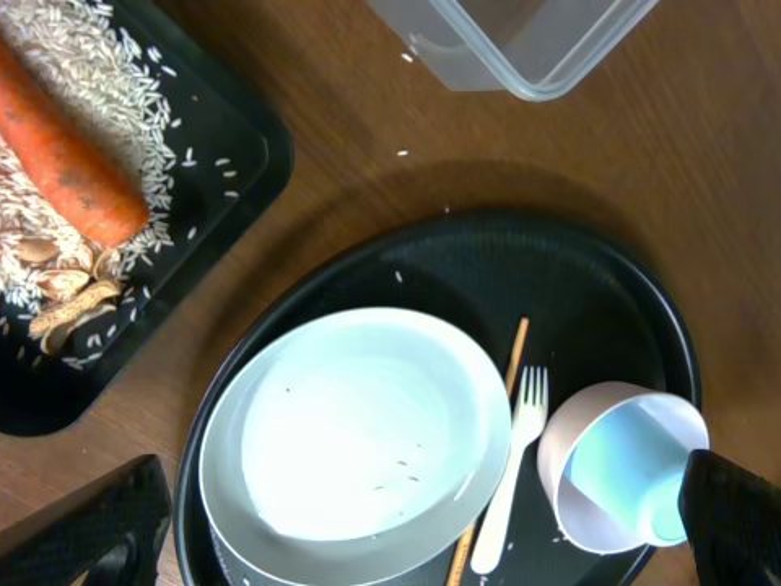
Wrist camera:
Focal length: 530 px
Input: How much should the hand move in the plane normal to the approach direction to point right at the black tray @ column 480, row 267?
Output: It's 3.1 cm to the right and 5.6 cm down in the gripper's frame.
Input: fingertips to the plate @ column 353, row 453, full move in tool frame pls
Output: In the end effector's own frame, reaching the plate @ column 353, row 453 takes a move of 4.8 cm to the left, 16.3 cm down and 18.3 cm forward.
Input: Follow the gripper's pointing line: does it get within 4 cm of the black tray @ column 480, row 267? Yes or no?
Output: no
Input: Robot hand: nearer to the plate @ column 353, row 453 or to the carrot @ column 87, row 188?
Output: The carrot is closer.
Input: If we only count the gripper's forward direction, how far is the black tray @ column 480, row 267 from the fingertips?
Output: Around 22.9 cm to go.
